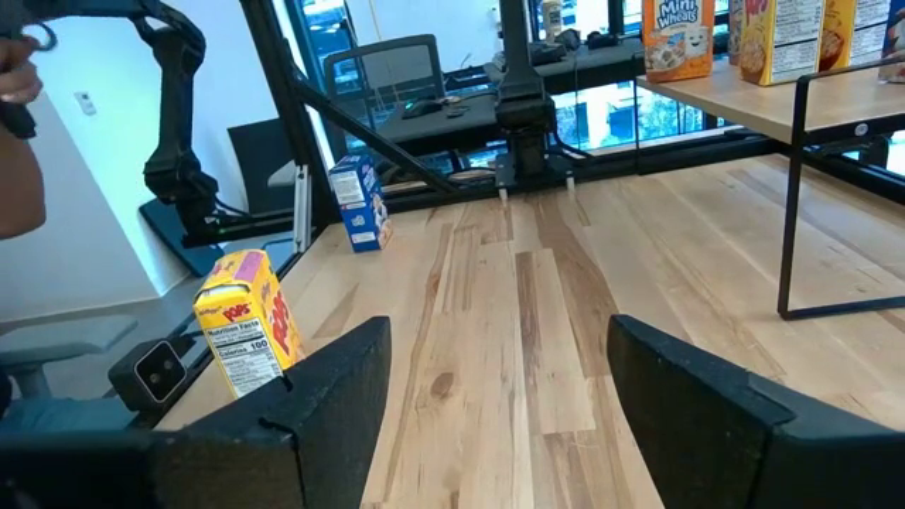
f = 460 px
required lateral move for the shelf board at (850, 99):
Right
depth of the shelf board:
0.34 m
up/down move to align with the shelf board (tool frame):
Up 0.05 m
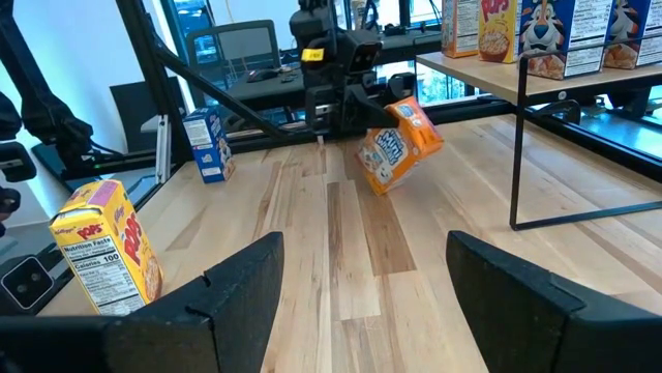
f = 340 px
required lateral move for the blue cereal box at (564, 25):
Right
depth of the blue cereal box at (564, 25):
0.31 m
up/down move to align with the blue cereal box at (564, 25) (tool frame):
Up 0.09 m
